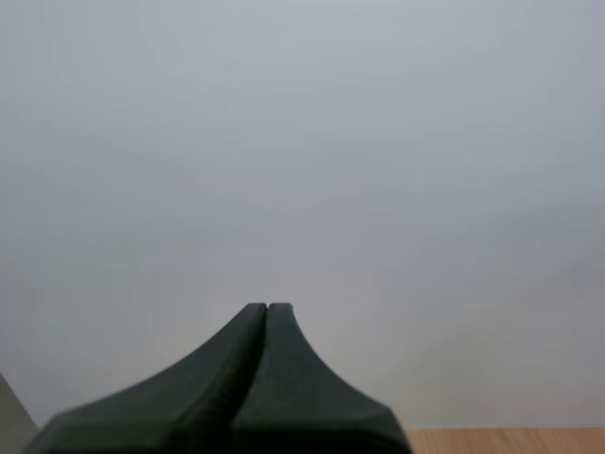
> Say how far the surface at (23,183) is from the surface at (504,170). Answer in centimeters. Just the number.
47.4
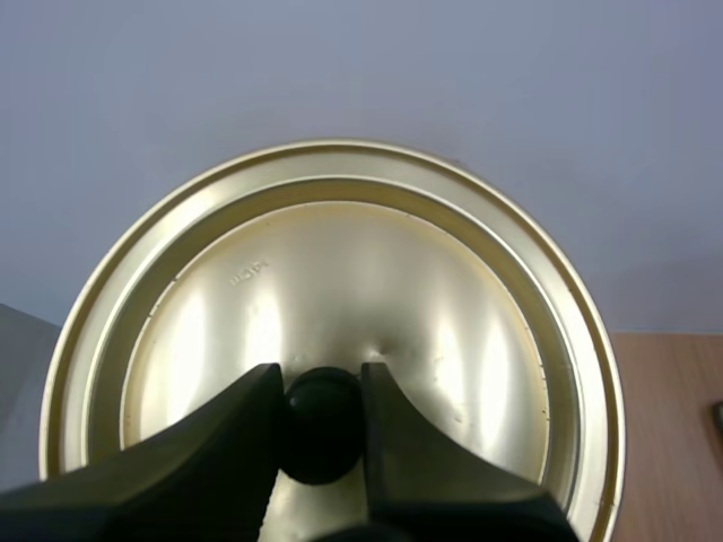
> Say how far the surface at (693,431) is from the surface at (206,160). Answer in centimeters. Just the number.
39.9
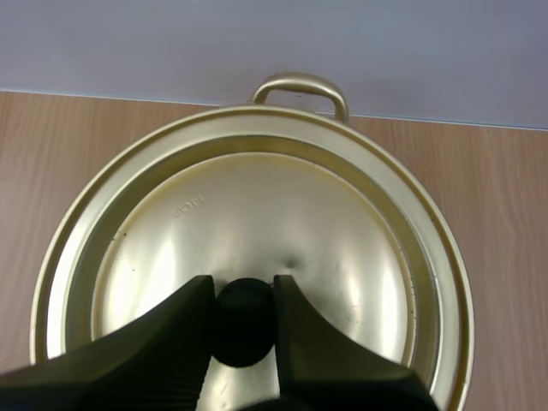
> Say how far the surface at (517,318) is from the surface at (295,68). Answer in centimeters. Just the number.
23.5
